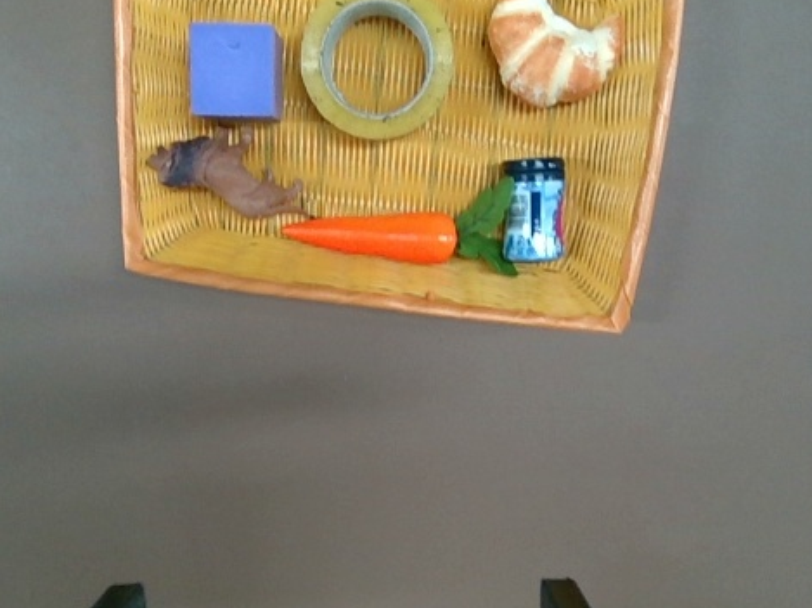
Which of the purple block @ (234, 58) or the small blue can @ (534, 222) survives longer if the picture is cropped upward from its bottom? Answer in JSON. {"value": "the purple block"}
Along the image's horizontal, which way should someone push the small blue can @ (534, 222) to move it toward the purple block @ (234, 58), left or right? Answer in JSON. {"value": "left"}
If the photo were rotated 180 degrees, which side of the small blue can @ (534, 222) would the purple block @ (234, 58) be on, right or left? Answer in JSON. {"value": "right"}
